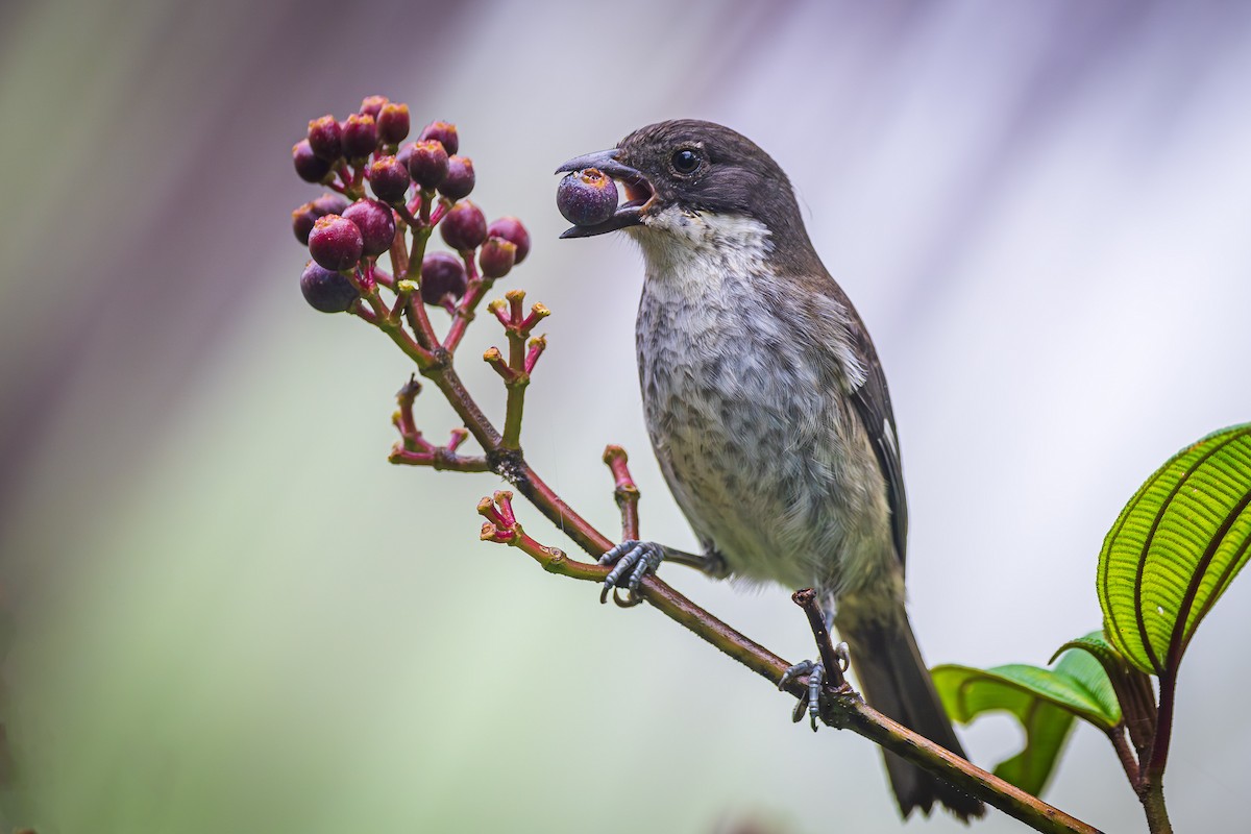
<question>What would the bird at (x=771, y=409) measure tip to tip? A rough figure will do. Say it as you would aloud.</question>
<answer>Eighteen centimetres.</answer>
<question>The bird at (x=771, y=409) — depth? A rough figure will do. Say it as you would aloud.</question>
<answer>Thirty-seven centimetres.</answer>
